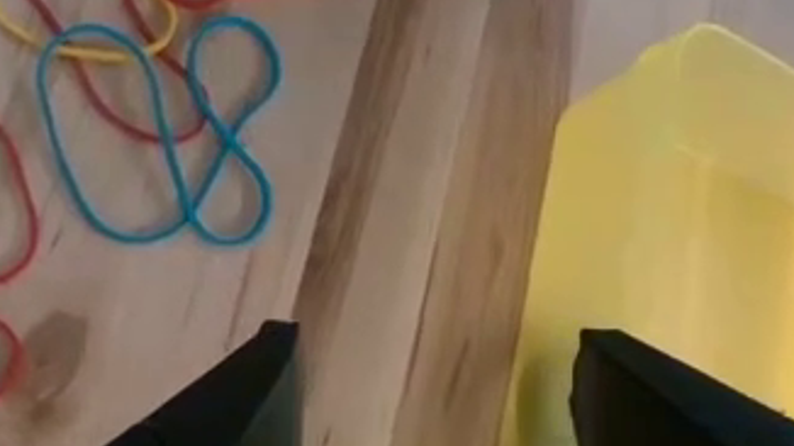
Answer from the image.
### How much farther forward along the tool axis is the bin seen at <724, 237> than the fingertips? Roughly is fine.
21 centimeters.

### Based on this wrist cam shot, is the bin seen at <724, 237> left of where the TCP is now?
No.

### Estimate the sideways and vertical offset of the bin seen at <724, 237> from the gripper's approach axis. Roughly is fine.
14 centimeters right; 7 centimeters down.

